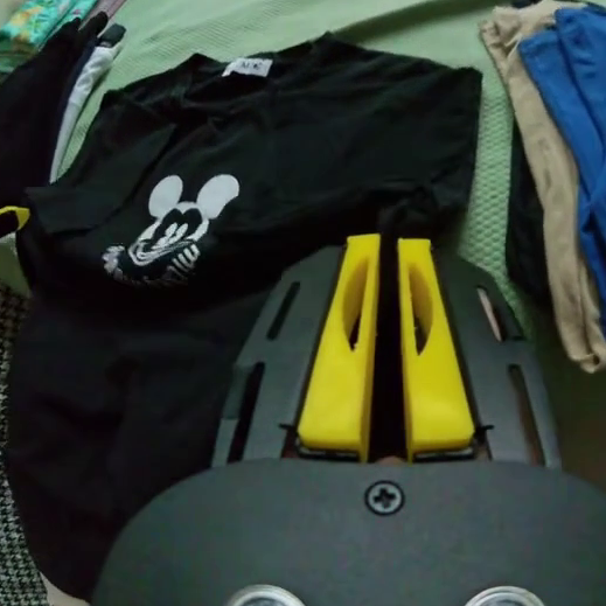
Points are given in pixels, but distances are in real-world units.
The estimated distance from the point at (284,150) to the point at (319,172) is 4.8 centimeters.
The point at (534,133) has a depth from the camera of 18.0 centimeters.
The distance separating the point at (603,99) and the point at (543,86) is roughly 5.2 centimeters.
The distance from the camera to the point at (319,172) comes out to 26.6 centimeters.
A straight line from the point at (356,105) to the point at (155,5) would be 66.0 centimeters long.
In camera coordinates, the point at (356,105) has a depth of 26.8 centimeters.
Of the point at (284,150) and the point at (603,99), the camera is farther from the point at (284,150).
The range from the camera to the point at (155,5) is 51.7 centimeters.
